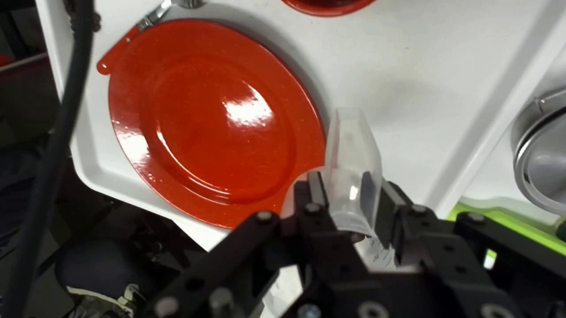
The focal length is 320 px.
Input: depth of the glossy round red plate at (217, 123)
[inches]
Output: Approximately 14.1in
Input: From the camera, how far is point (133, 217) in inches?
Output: Approximately 65.8in
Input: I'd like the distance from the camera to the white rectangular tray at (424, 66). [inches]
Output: Approximately 10.7in
